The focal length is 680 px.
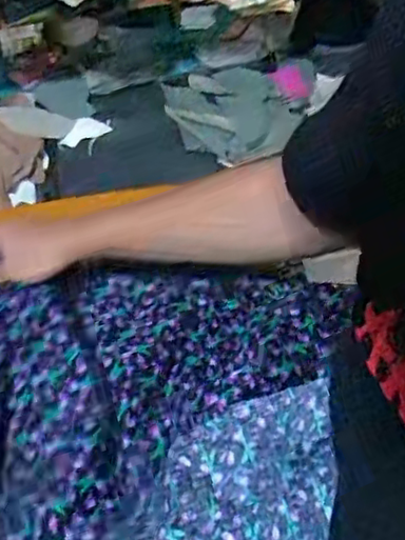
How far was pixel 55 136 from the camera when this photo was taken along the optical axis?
0.909m

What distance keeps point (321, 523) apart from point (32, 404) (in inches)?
10.59

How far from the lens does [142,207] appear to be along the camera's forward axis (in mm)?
551

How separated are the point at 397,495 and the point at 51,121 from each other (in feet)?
2.111

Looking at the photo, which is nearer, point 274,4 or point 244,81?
point 274,4

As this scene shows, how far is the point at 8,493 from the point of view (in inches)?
22.65

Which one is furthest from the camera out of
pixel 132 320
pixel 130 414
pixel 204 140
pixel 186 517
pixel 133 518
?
pixel 204 140

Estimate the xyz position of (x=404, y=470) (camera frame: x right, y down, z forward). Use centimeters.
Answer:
(14.6, 14.5, 50.4)

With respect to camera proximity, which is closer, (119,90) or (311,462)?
(311,462)

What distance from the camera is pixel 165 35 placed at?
1.010m

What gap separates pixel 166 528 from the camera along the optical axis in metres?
0.466

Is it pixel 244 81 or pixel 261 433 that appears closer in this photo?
pixel 261 433

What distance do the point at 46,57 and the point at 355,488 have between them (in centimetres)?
75.5

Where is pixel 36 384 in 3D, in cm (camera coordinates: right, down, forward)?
(-14.8, 10.3, 61.0)

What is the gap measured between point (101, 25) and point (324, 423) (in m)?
0.709

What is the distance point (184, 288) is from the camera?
0.677 m

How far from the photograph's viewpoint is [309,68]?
3.070ft

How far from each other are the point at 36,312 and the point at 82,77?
1.536 ft

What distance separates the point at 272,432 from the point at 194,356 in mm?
159

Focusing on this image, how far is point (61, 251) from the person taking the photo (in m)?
0.576

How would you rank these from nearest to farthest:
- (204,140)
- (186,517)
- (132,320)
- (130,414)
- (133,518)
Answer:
(186,517), (133,518), (130,414), (132,320), (204,140)

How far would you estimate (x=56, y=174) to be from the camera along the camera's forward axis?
0.888 m

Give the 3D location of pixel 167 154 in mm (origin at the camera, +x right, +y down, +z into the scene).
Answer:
(-47, -153, 899)
